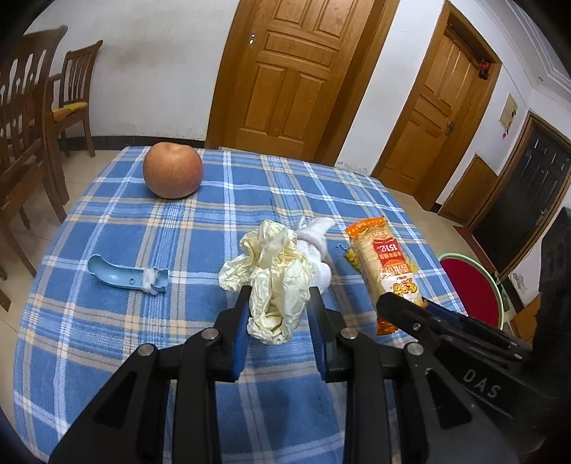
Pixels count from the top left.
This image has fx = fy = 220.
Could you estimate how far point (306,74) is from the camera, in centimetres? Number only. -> 128.3
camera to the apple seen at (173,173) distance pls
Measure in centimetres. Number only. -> 20.9
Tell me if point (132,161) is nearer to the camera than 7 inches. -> no
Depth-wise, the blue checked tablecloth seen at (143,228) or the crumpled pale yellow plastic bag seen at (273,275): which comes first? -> crumpled pale yellow plastic bag
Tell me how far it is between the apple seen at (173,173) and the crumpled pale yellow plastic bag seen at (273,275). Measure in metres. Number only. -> 0.172
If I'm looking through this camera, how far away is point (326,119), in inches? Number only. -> 61.0
